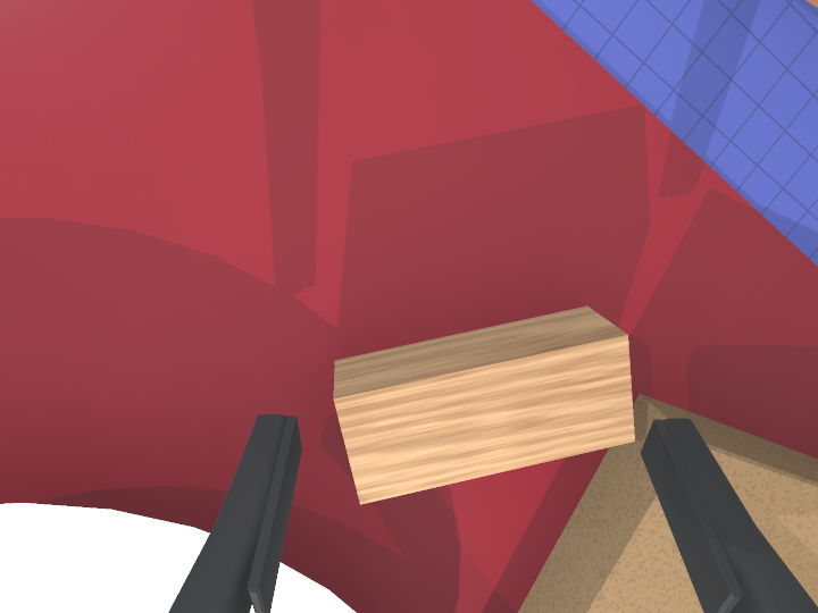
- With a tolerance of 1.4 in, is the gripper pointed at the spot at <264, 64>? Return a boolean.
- false
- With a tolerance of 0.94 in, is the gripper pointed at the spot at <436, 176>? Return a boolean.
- false
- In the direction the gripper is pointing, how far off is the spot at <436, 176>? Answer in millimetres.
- Approximately 39 mm.
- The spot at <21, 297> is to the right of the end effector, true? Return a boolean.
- false
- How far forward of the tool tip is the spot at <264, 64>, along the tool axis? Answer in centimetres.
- About 4.3 cm.
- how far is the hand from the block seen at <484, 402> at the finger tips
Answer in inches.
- 0.3 in.
